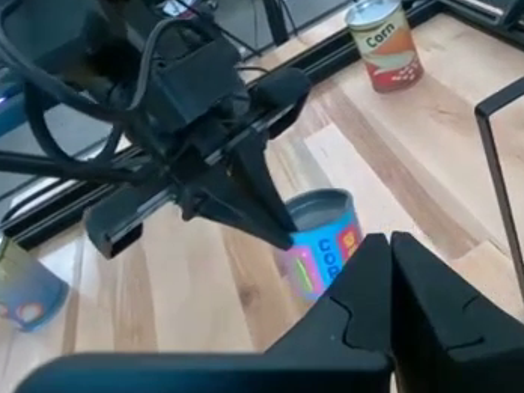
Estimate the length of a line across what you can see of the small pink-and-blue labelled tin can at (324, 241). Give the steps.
Physical size ≈ 6.2 cm
Edge pixels: (279, 254), (360, 231)
Size in pixels = √((360 − 279)² + (254 − 231)²) = 84 px
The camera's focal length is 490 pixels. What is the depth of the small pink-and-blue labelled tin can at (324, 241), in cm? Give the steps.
Depth = focal length × physical size ÷ size in pixels = 490 × 6.2 ÷ 84 = 36.2 cm
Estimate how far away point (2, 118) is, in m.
1.006
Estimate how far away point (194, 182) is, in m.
0.314
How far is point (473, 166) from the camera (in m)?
0.465
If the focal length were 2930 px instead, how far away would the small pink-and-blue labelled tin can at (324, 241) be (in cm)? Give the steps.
Depth = focal length × physical size ÷ size in pixels = 2930 × 6.2 ÷ 84 = 216.3 cm
